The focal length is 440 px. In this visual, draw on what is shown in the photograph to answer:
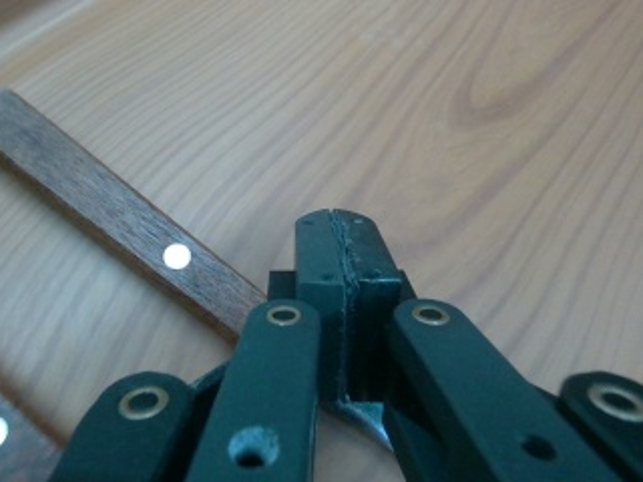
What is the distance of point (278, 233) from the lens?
0.12 metres

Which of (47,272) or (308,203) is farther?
(308,203)

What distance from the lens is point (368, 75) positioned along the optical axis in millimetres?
150

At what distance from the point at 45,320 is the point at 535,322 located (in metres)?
0.13

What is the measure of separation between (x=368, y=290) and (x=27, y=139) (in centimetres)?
9.0

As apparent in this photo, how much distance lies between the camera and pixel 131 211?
0.10 metres

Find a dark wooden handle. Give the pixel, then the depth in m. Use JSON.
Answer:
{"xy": [111, 205], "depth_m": 0.102}

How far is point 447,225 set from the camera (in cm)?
13.9

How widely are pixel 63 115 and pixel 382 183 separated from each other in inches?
3.69

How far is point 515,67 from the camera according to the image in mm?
174

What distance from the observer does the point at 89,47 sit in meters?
0.12

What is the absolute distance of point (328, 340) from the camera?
3.15 inches

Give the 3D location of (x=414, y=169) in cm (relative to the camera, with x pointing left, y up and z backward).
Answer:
(-2.9, 2.3, -14.3)

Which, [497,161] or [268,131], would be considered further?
[497,161]

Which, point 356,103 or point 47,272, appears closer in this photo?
point 47,272

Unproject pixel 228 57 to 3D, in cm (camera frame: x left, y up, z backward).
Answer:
(3.0, 5.8, -13.6)

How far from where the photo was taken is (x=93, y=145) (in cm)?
11.3

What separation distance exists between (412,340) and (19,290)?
88 mm
